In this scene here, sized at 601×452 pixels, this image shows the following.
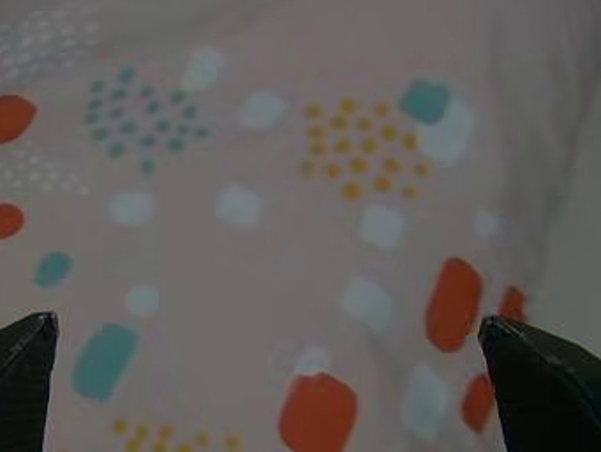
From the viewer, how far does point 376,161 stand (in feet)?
1.04

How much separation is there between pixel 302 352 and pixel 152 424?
0.06 m

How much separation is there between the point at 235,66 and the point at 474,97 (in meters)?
0.11

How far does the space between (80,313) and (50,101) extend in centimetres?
11.5

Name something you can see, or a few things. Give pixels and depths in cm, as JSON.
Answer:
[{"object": "dotted cover", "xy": [247, 145], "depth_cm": 31.4}]

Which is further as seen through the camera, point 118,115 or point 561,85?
point 561,85

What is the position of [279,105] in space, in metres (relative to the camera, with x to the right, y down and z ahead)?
(-0.010, -0.054, 0.329)

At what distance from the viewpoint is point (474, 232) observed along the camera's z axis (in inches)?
12.38

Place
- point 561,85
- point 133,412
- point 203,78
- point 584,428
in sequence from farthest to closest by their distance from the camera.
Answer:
point 561,85 > point 203,78 > point 133,412 > point 584,428

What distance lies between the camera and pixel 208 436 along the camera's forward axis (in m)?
0.24

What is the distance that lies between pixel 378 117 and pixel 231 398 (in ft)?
0.48

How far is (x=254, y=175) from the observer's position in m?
0.30

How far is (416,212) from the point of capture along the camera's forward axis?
1.008 ft

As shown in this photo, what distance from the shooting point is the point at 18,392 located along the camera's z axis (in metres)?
0.09

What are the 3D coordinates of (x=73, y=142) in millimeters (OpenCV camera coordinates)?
(-100, -37, 311)

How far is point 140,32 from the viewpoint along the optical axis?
14.06 inches

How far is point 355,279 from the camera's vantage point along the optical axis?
28.5 cm

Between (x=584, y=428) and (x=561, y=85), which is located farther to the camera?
(x=561, y=85)
